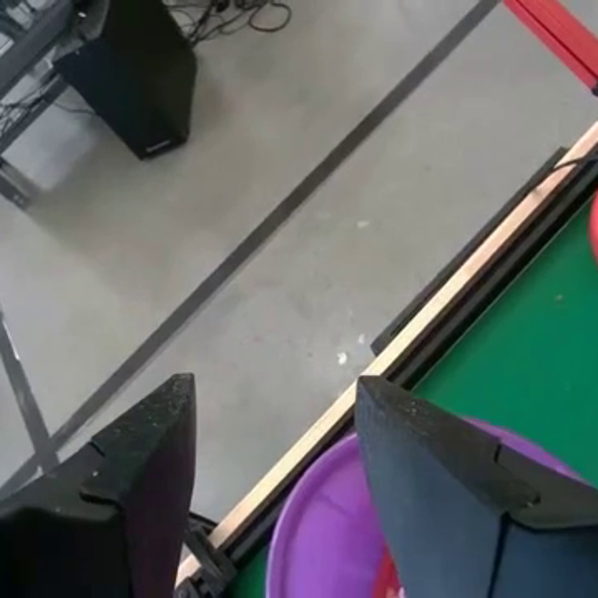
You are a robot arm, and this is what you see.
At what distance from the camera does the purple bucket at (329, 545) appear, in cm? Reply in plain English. Looks like 31.4 centimeters.
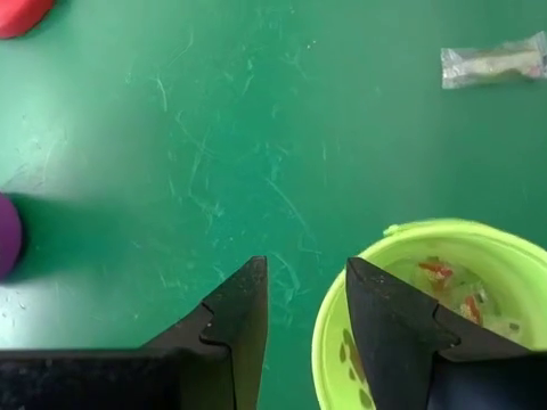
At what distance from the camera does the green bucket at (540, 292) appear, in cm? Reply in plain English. Looks like 20.5 centimeters.
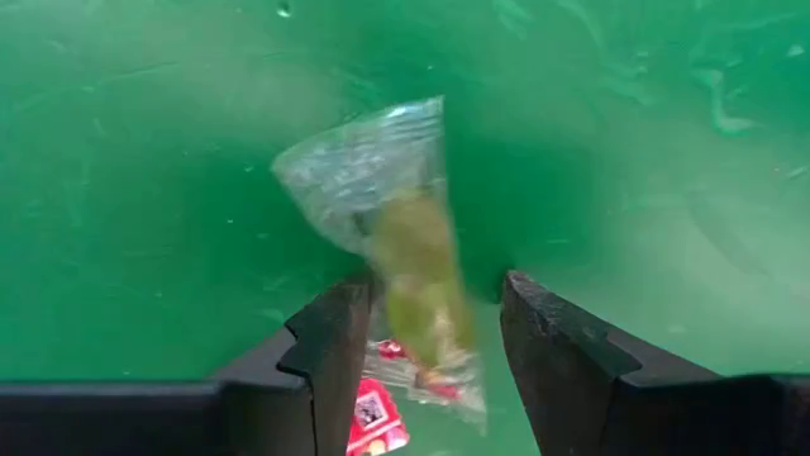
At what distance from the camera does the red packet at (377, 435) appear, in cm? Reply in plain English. Looks like 10.6 centimeters.
